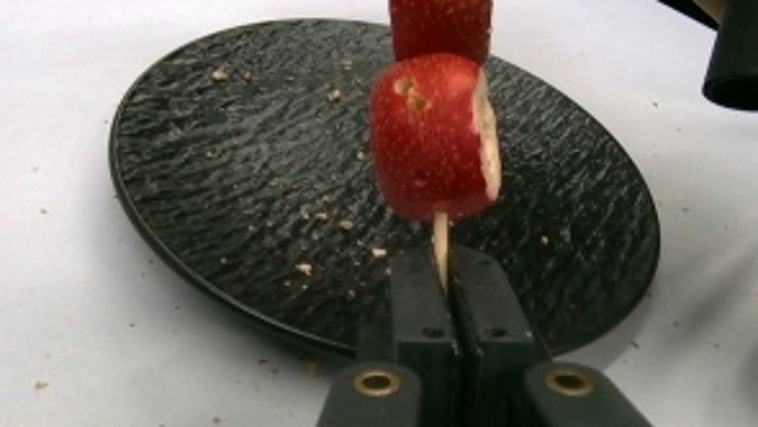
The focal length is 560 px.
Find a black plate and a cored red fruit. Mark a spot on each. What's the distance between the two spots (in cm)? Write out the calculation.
Black plate: pixel (245, 178), depth ≈ 20.3 cm
Cored red fruit: pixel (432, 119), depth ≈ 8.8 cm
Offset across the image ≈ 5.9 cm
Depth offset = 20.3 − 8.8 = 11.5 cm
Distance = √(offset across the image² + depth offset²) = √(5.9² + 11.5²) = 12.9 cm
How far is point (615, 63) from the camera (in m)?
0.376
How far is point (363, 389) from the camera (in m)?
0.071
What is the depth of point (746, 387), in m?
0.194
